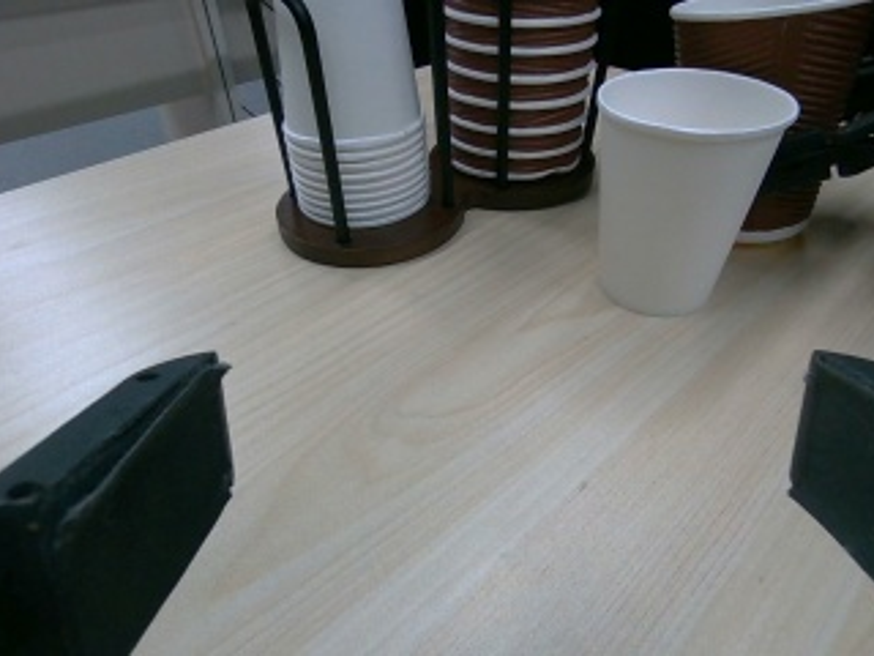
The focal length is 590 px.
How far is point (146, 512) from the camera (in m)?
0.068
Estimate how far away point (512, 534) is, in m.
0.186
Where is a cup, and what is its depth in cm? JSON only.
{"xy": [654, 168], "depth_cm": 22.4}
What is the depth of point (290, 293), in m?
0.289
